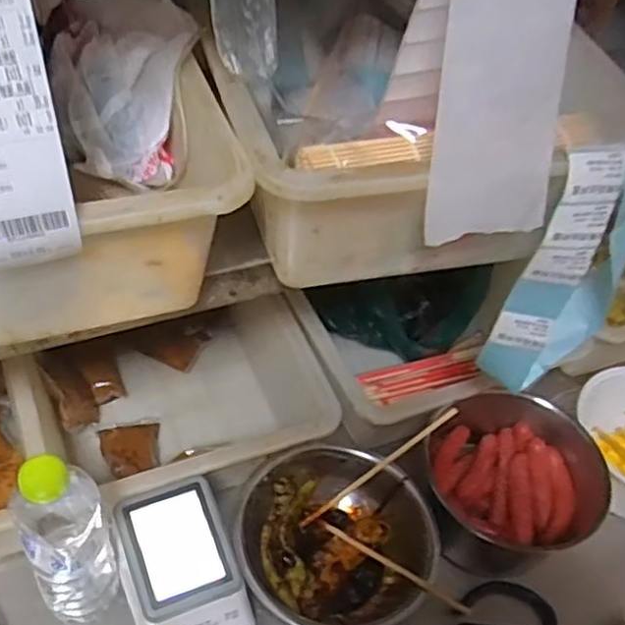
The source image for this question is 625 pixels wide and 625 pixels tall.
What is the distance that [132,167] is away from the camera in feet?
1.531

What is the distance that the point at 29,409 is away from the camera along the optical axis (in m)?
0.607

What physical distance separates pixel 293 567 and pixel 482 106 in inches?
17.36

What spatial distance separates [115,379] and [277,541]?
265 mm

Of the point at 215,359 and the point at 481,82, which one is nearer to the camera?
the point at 481,82

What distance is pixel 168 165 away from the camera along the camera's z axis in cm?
47.9

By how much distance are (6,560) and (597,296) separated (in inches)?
21.82

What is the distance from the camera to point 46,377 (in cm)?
68.4

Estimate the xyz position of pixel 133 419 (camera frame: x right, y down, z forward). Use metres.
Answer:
(-0.201, 0.119, 0.756)

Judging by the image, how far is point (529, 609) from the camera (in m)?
0.661

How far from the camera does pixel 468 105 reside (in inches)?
15.26

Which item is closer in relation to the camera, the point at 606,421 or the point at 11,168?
the point at 11,168

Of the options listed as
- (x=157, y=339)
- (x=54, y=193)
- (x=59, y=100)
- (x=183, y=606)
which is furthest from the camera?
(x=157, y=339)

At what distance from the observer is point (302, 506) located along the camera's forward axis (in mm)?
682

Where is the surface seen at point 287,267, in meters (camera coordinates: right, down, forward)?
(-0.018, -0.029, 0.481)

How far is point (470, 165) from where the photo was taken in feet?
1.330

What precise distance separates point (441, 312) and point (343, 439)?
0.184 meters

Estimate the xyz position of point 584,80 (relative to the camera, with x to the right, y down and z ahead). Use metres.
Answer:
(0.188, -0.161, 0.522)

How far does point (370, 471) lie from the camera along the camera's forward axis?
677 mm

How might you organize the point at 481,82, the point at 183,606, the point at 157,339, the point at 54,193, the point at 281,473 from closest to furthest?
the point at 54,193, the point at 481,82, the point at 183,606, the point at 281,473, the point at 157,339

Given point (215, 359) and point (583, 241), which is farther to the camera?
point (215, 359)

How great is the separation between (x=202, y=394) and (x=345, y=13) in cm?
41.6

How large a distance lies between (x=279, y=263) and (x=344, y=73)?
16.9cm
